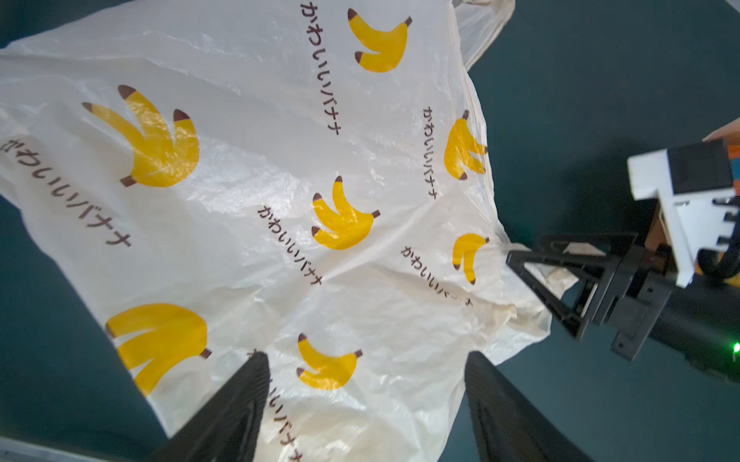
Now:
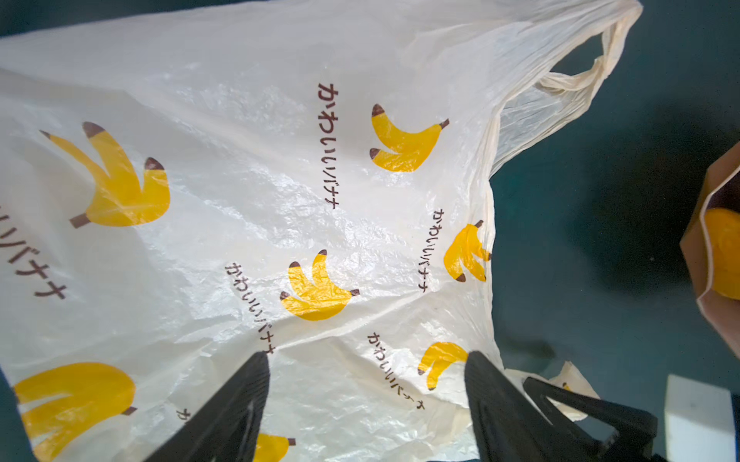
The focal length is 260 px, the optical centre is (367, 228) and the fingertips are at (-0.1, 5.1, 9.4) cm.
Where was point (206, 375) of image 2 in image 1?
[265, 317]
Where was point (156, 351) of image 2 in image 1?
[217, 295]
